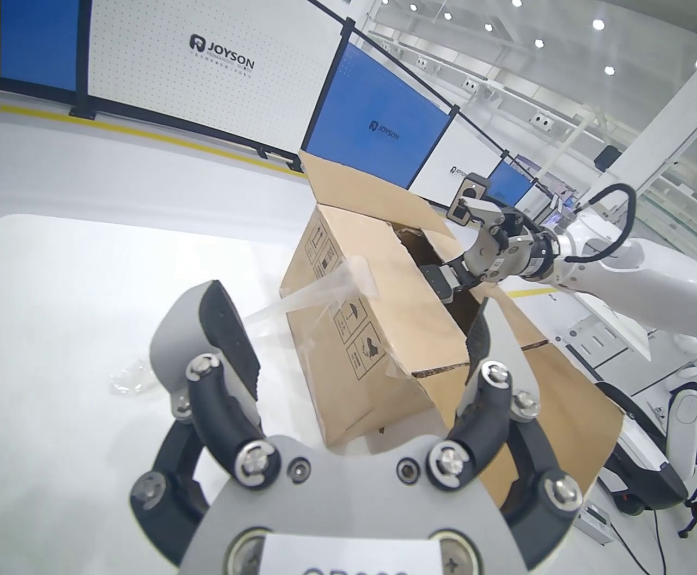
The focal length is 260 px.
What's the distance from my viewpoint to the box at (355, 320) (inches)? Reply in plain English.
The z-distance from the camera to the box at (355, 320) is 10.0 in.

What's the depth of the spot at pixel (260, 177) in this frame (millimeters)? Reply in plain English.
From where the picture was taken, the spot at pixel (260, 177) is about 2020 mm away.

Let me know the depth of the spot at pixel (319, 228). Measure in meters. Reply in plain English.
From the viewpoint of this photo, the spot at pixel (319, 228) is 0.318 m away.

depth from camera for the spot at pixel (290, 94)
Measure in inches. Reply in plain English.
The spot at pixel (290, 94) appears at a camera distance of 77.6 in.

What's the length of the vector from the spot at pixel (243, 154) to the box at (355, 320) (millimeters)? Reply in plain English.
As the crow flies, the spot at pixel (243, 154) to the box at (355, 320) is 2394 mm.

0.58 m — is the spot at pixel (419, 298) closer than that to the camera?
Yep.

